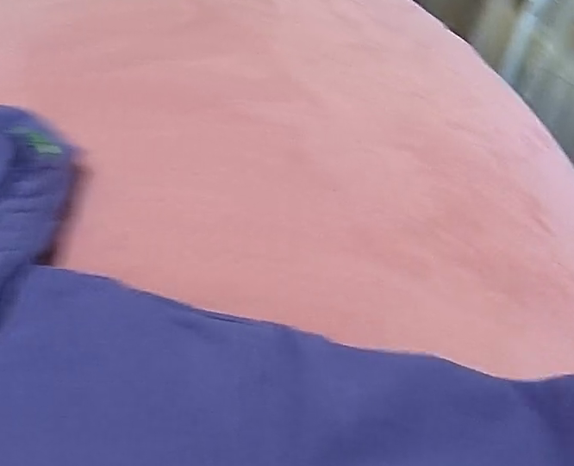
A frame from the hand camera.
Q: depth check: point 29,160 beyond point 22,369? Return JSON.
A: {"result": true}
Q: Of point 262,403 and point 413,343, which is a longer way from the camera? Return JSON.
A: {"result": "point 413,343"}
Q: Point 453,374 and point 262,64: which is further from the camera? Return JSON.
A: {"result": "point 262,64"}
Q: Estimate the camera's range to point 504,416. Measure in inches. Return JSON.
A: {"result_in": 12.1}
Q: Determine the distance from point 262,403 to point 262,64. Measure in inches. Return JSON.
A: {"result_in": 16.7}
